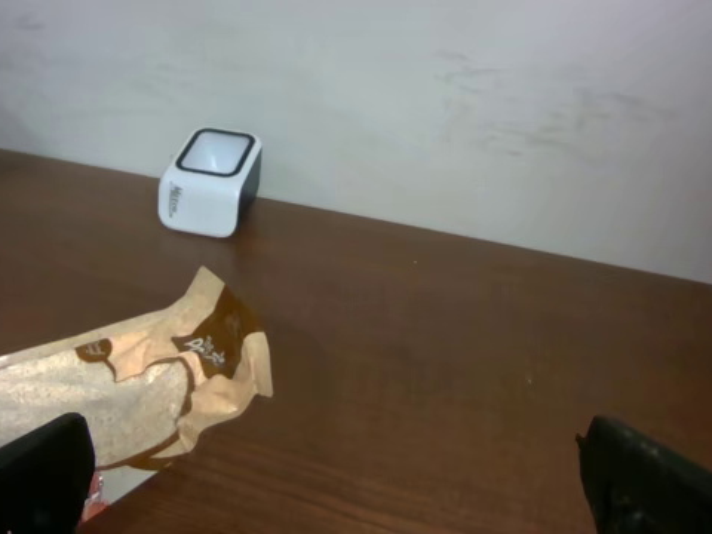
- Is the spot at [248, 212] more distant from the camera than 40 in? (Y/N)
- N.
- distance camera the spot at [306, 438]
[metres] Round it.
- It's roughly 0.31 m from the lens.
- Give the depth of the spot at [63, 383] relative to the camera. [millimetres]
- I'd say 297 mm.
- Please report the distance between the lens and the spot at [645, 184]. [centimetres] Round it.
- 57 cm, roughly.
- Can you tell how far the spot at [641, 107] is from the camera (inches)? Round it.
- 21 in or so.
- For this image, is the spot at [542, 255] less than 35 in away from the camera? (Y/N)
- Y.
